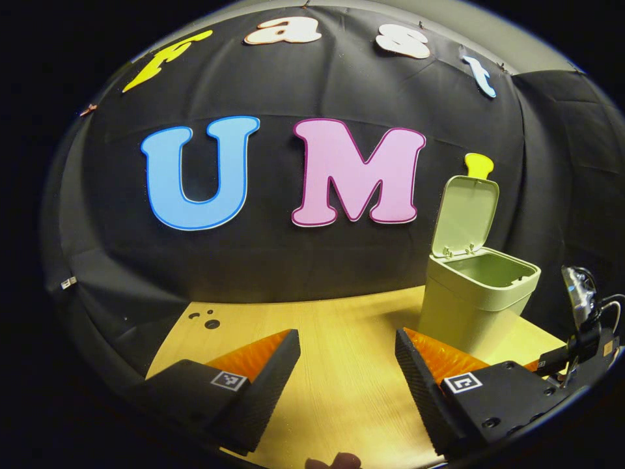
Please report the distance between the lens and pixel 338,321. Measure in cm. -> Depth: 56.8 centimeters.
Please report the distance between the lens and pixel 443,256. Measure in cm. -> Depth: 39.2 centimeters.
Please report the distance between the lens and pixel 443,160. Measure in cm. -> Depth: 49.6 centimeters.
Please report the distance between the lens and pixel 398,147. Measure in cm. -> Depth: 47.1 centimeters.
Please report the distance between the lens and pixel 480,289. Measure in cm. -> Depth: 22.1 centimeters.
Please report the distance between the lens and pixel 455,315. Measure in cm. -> Depth: 28.2 centimeters.
